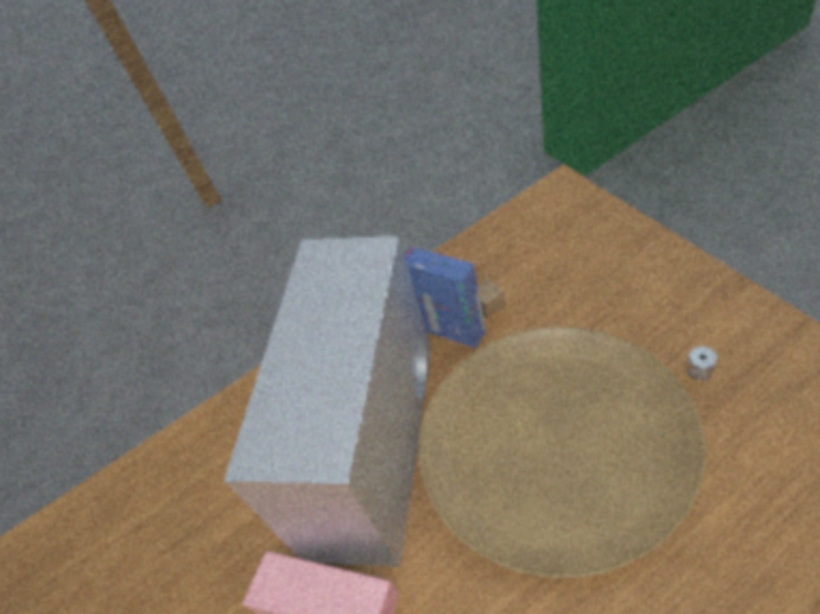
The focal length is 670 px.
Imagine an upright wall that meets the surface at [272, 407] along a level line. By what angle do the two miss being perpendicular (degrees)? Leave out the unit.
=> 0
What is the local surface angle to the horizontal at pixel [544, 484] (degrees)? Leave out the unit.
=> 0
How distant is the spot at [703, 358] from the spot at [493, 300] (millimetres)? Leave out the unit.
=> 193
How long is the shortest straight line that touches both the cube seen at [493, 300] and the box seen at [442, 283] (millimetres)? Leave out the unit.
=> 15
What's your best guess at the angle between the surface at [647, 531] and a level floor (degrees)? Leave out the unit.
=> 26
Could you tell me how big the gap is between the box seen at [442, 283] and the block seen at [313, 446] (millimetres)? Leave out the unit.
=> 17
